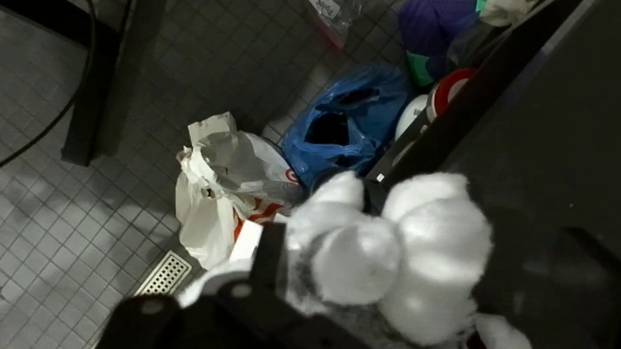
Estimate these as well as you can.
How far does the point at <178, 279> lie from the point of view of this shot?
Answer: Approximately 1.25 metres.
Order the point at <228, 135> and the point at <46, 120> by distance to the camera: which is closest?
Answer: The point at <228, 135>.
Please report the distance between the lens and the point at <376, 50>.
Answer: Approximately 1.21 metres.
Where along the depth axis is the point at <586, 176>, counting from the camera?
Answer: Approximately 0.27 metres.
Now find how far the point at <586, 176> is from the point at <228, 135>.
Answer: Approximately 0.85 metres.
Is the point at <169, 203> nearer than 0.6 metres to the camera or not?
Answer: No.
What's the distance from my viewpoint to the point at <418, 2>?
Answer: Approximately 1.18 metres.
Now find how far the point at <169, 203> is from the point at <418, 2>.
Answer: Approximately 0.79 metres.
